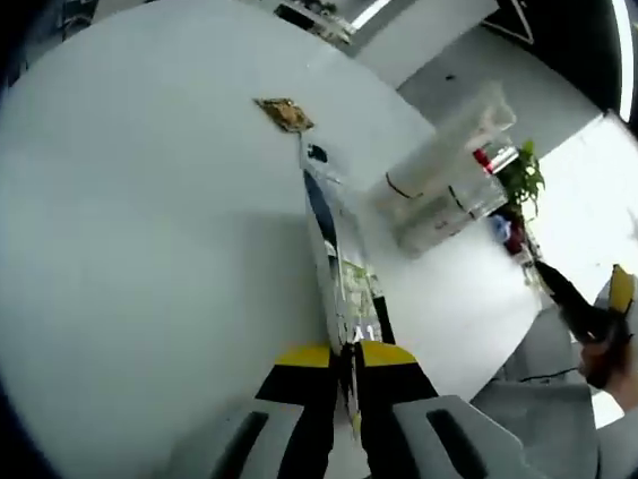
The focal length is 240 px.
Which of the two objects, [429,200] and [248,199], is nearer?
[248,199]

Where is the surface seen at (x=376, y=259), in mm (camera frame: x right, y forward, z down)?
(52, 216, 19)

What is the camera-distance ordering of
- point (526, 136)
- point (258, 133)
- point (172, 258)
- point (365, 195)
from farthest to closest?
point (526, 136) → point (365, 195) → point (258, 133) → point (172, 258)

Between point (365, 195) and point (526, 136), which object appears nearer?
point (365, 195)

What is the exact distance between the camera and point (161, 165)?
133mm

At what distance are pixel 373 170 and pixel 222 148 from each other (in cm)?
20.6

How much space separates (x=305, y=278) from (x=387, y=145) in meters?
0.34

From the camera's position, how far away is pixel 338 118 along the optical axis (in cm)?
33.6

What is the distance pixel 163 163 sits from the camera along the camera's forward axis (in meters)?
0.14

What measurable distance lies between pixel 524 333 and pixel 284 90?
81.3 centimetres

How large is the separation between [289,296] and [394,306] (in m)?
0.10

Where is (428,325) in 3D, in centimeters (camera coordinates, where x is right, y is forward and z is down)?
(10.9, 21.3, 8.7)

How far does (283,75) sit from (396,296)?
1.163ft

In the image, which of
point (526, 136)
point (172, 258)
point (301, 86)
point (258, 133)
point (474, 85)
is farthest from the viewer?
point (474, 85)

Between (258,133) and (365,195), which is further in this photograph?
(365,195)

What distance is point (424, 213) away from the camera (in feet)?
0.72

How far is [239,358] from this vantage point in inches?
4.35

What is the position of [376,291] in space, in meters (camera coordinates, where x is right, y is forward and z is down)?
(0.047, 0.190, 0.043)

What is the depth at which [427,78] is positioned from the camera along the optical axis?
8.107 feet

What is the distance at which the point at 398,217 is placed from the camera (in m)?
0.26

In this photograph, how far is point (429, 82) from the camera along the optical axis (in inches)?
96.40

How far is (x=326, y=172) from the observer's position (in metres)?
0.24

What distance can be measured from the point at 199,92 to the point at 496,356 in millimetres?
545
